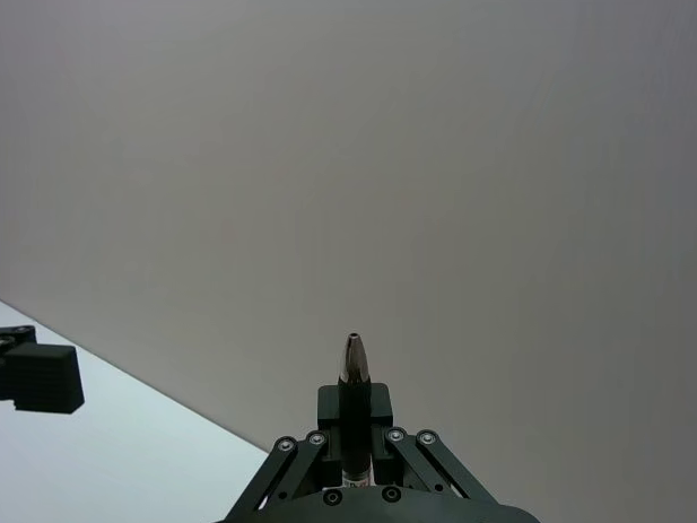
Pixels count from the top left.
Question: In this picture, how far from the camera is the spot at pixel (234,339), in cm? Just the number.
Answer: 43.3

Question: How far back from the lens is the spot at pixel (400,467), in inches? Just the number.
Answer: 5.0

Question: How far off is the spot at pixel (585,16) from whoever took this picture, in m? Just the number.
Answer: 0.239

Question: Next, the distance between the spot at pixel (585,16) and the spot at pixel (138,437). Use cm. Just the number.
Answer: 48.1

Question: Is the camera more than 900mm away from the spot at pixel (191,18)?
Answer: no

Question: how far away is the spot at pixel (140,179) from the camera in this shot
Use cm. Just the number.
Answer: 46.0

